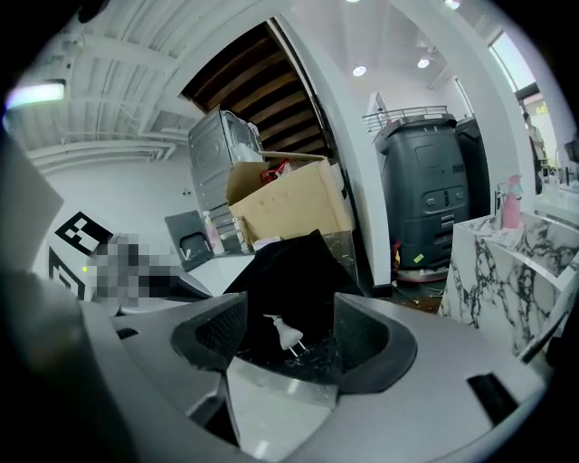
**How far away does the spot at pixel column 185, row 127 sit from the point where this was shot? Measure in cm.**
156.1 cm

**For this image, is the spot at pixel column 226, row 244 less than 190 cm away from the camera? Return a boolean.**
true

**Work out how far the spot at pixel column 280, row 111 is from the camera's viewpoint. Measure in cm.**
144.1 cm

